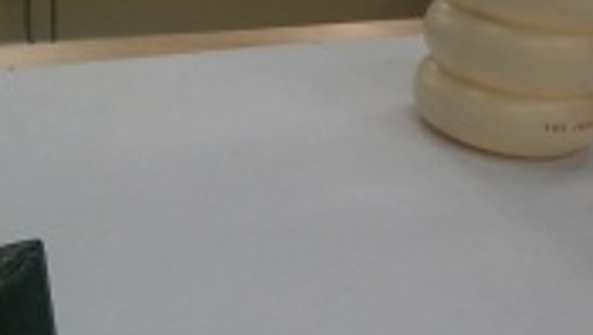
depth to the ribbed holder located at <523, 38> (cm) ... 34.5
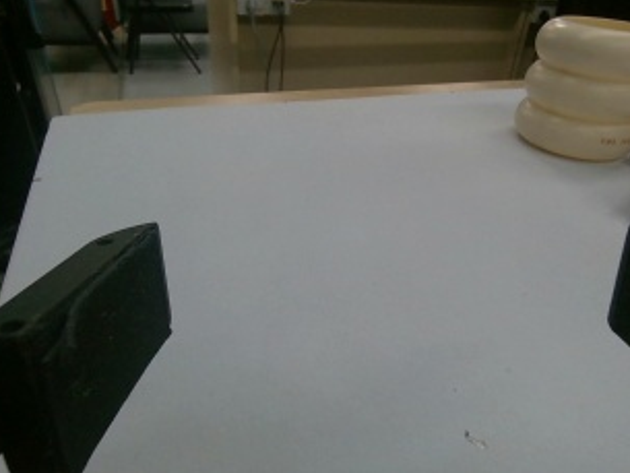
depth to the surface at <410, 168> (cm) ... 32.9
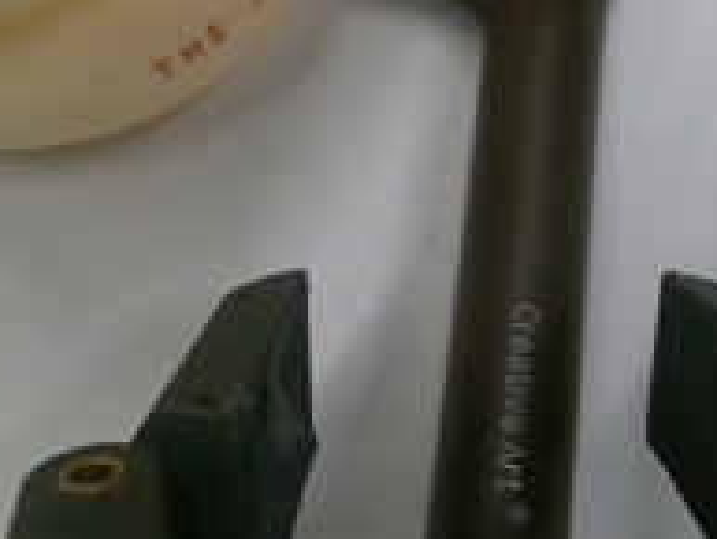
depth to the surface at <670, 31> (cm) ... 14.0
